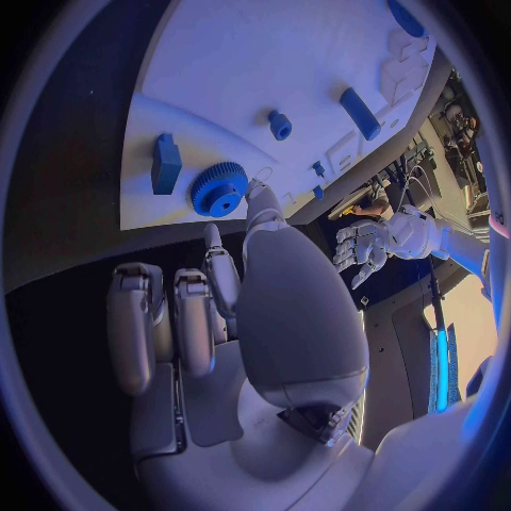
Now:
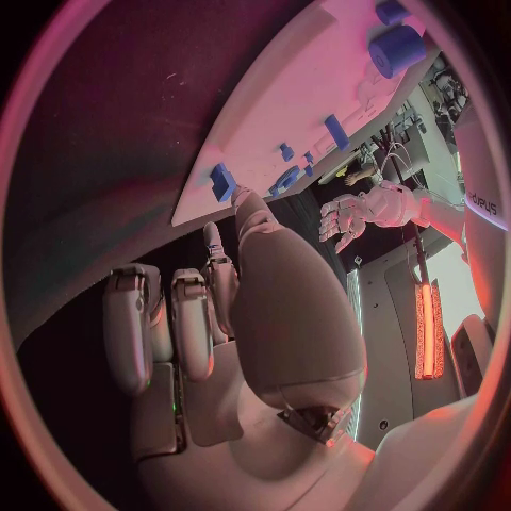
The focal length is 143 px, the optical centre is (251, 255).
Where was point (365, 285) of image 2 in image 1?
[371, 328]
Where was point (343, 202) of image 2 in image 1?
[361, 229]
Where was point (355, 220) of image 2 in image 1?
[375, 250]
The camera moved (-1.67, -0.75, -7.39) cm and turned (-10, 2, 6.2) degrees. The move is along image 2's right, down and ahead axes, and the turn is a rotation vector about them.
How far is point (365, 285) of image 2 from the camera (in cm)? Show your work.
Match in image 1: (371, 328)
Lens distortion: too large to triangulate
Estimated depth ≈ 183.7 cm
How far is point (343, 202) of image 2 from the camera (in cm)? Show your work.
Match in image 1: (361, 229)
Lens distortion: too large to triangulate
Estimated depth ≈ 37.5 cm
